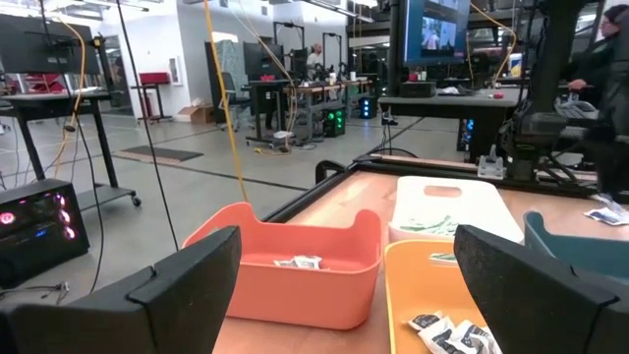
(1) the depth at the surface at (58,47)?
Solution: 1.89 m
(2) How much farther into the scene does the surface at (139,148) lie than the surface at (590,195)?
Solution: 3.24 m
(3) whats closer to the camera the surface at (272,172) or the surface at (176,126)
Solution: The surface at (272,172)
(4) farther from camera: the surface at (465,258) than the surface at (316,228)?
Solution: No
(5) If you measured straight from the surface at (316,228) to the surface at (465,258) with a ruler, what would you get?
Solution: 0.33 m
